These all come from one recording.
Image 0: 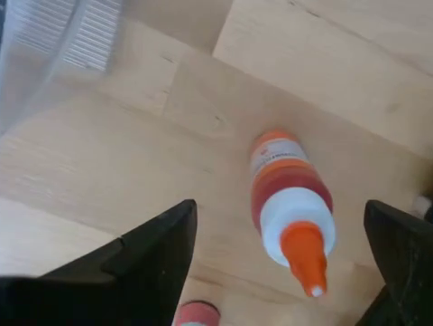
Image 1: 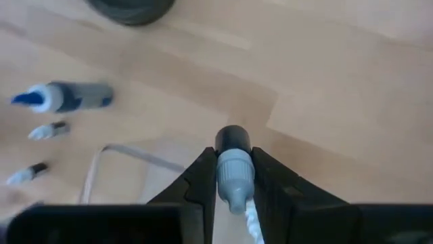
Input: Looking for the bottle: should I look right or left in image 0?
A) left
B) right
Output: B
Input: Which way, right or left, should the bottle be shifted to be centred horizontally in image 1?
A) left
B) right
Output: B
